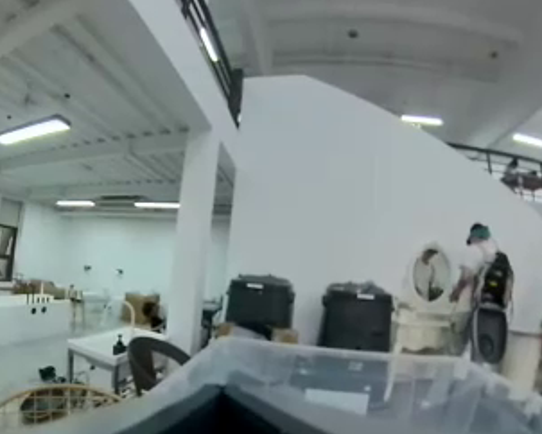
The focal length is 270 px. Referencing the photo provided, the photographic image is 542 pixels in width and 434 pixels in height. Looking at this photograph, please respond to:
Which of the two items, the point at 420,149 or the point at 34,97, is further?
the point at 420,149

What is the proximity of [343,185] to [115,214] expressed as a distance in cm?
462.9

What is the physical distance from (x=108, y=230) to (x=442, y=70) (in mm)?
8619

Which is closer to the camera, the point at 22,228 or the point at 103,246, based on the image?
the point at 22,228

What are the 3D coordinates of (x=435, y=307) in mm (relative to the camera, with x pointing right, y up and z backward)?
(1804, -919, -2693)

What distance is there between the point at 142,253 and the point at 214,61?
3808 millimetres

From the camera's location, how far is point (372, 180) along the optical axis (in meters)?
3.138

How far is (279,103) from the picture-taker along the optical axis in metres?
3.448

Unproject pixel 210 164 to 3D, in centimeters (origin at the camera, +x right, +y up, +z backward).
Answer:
(-53.5, 49.1, -241.4)

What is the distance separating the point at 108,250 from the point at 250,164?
388.5cm

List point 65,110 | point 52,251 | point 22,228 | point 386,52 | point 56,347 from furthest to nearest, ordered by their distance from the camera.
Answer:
point 386,52, point 52,251, point 22,228, point 56,347, point 65,110

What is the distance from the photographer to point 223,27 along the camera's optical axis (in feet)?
17.482

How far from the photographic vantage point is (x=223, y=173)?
388.0 cm

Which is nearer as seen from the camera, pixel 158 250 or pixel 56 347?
pixel 56 347

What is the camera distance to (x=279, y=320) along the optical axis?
7.120ft

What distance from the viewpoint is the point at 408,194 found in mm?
3089

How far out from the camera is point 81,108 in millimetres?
2279

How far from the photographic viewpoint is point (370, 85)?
680.3 centimetres

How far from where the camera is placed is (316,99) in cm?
341.1

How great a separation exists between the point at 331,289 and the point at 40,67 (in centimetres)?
310.6

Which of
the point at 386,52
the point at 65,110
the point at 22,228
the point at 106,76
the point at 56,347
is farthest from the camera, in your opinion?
the point at 386,52

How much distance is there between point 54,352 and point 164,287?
2.348 m

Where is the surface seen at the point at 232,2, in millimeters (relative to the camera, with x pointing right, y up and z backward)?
(-452, 3357, -3681)
